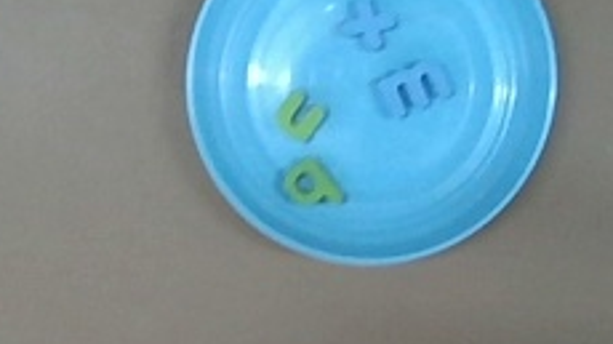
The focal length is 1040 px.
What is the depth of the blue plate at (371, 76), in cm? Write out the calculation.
True size ≈ 19.9 cm
Opposite edges: (187, 80), (555, 80)
Size in pixels = 555 − 187 = 368 px
Distance from the camera = focal length × true size / size in pixels = 1040 × 19.9 / 368 = 56.2 cm
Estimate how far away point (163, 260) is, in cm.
60.2
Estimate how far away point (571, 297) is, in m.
0.59
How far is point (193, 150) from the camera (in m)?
0.59
